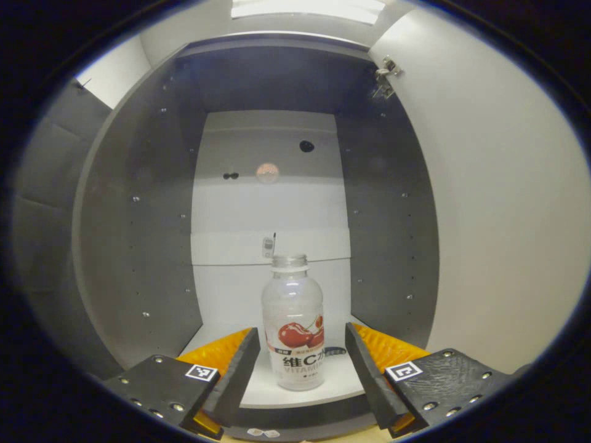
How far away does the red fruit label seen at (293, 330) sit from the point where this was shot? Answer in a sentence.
Relative to the camera, the red fruit label seen at (293, 330) sits at a depth of 17.2 centimeters.
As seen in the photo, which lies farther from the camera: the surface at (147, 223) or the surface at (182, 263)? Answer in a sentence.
Of the surface at (147, 223) and the surface at (182, 263), the one sitting further away is the surface at (182, 263).
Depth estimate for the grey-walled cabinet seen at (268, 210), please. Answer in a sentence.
As far as I can tell, the grey-walled cabinet seen at (268, 210) is 45.8 centimeters from the camera.
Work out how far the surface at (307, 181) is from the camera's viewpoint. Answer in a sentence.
The distance between the lens and the surface at (307, 181) is 48.2 centimeters.
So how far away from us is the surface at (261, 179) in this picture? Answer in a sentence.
The camera depth at the surface at (261, 179) is 46.3 centimeters.
